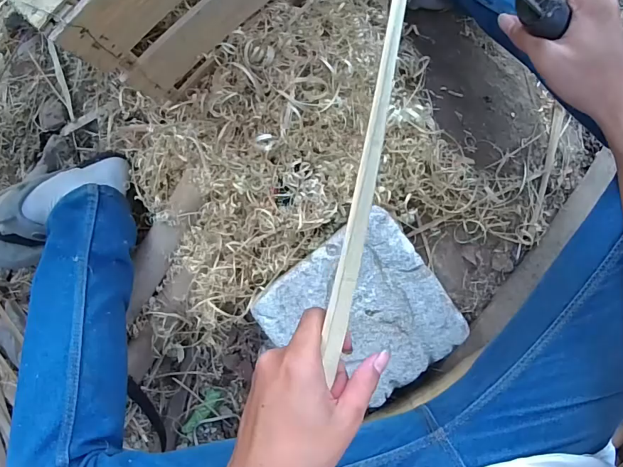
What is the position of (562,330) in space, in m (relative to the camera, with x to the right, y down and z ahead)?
(0.226, 0.081, 0.338)

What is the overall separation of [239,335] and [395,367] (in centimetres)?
21.9

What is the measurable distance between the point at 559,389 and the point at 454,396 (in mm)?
109

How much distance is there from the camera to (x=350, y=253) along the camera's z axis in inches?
11.41

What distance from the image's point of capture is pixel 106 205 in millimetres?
488

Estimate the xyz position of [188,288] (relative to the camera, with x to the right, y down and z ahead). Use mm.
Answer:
(-157, 69, 545)

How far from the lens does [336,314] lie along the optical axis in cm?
28.7

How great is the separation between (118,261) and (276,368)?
0.302 metres

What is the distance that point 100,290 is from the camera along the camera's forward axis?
432 millimetres

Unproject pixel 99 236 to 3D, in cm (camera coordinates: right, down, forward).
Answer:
(-24.2, 0.0, 46.2)

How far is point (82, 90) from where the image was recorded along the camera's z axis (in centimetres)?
58.3

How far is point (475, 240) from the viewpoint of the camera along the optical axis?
22.92 inches

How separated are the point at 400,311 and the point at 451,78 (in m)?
0.335

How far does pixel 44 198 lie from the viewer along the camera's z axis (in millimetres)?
495

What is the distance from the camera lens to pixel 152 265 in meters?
0.544

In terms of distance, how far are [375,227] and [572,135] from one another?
0.370 metres

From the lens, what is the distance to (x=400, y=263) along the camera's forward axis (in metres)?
0.493
